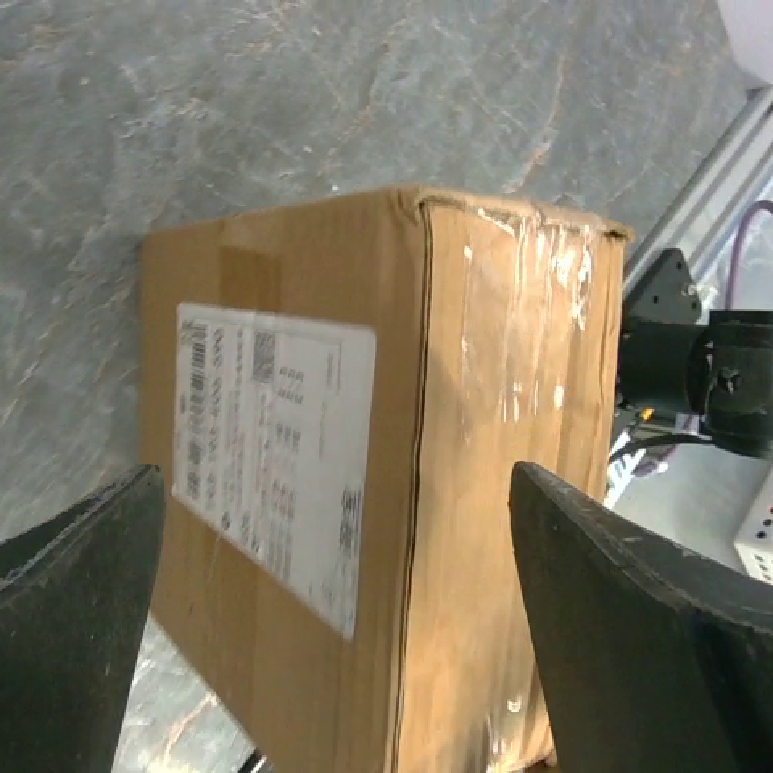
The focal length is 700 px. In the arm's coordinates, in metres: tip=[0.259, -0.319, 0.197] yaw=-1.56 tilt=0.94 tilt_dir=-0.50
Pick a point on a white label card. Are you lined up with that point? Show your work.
White label card: at (272, 369)
Where the gripper would land, going straight down: (100, 398)
Gap right in the picture ≈ 0.014 m
Gap up in the picture ≈ 0.019 m
Picture right, in the arm's axes = (cos(yaw), sin(yaw)) = (cos(-1.56), sin(-1.56)) = (0.011, -1.000)
Picture up, in the arm's axes = (-sin(yaw), cos(yaw)) = (1.000, 0.011)
Move = gap right × picture right + gap up × picture up = 0.014 × (0.011, -1.000) + 0.019 × (1.000, 0.011) = (0.019, -0.014) m
New position = tip + move = (0.259, -0.319) + (0.019, -0.014) = (0.278, -0.333) m
Length of the move = √(0.019² + (-0.014)²) = 0.024 m
Lined up (within 0.02 m)? 0.024 ≥ 0.02, so no
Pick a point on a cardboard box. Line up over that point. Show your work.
Cardboard box: at (380, 326)
Where the gripper would land, going straight down: (100, 398)
Gap right in the picture ≈ 0.015 m
Gap up in the picture ≈ 0.032 m
Picture right, in the arm's axes = (cos(yaw), sin(yaw)) = (cos(-1.56), sin(-1.56)) = (0.011, -1.000)
Picture up, in the arm's axes = (-sin(yaw), cos(yaw)) = (1.000, 0.011)
Move = gap right × picture right + gap up × picture up = 0.015 × (0.011, -1.000) + 0.032 × (1.000, 0.011) = (0.032, -0.015) m
New position = tip + move = (0.259, -0.319) + (0.032, -0.015) = (0.291, -0.334) m
Length of the move = √(0.032² + (-0.015)²) = 0.035 m
Lined up before the move (within 0.02 m)? 0.035 ≥ 0.02, so no
